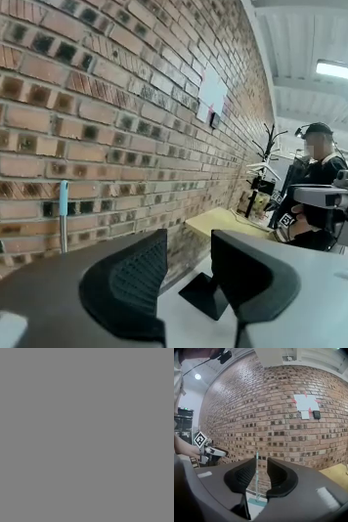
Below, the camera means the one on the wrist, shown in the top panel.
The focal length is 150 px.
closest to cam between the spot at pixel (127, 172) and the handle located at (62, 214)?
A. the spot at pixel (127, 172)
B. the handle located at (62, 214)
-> B
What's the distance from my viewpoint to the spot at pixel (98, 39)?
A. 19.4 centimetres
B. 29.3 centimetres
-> B
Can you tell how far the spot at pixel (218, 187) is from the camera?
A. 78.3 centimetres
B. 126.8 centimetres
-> B
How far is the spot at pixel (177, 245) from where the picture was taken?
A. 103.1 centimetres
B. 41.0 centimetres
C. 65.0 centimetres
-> A
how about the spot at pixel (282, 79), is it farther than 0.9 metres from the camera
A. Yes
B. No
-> A
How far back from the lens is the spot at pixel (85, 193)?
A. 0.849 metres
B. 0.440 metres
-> B
